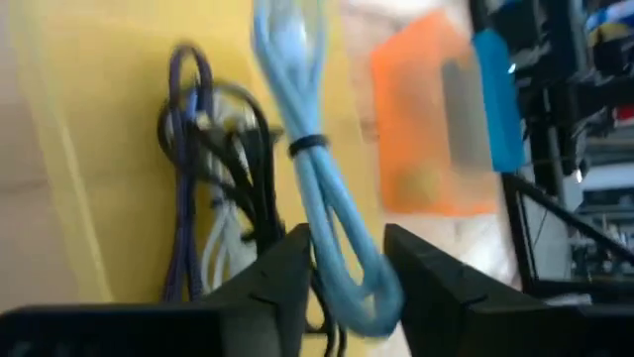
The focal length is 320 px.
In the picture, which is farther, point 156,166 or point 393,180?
point 393,180

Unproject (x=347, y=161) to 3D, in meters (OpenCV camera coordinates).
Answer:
(0.023, -0.017, 0.265)

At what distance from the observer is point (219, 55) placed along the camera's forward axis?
188mm

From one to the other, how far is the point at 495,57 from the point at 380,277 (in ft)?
1.568

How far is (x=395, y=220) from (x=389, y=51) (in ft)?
0.533

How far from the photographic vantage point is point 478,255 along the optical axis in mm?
475

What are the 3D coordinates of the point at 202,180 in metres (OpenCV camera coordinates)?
(-0.055, 0.000, 0.151)

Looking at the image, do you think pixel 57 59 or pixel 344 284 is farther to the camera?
pixel 57 59

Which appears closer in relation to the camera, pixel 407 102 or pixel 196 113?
pixel 196 113

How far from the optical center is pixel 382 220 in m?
0.294

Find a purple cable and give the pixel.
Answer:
[183, 149]

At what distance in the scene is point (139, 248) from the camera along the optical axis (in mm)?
143

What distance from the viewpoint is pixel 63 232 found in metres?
0.124

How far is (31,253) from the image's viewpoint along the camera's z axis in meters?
0.117

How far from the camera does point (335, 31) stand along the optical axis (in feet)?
0.911

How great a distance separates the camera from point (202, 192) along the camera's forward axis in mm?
167

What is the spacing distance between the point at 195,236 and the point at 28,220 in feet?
0.204

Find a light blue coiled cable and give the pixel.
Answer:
[312, 149]

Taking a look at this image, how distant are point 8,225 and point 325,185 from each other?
4.55 inches
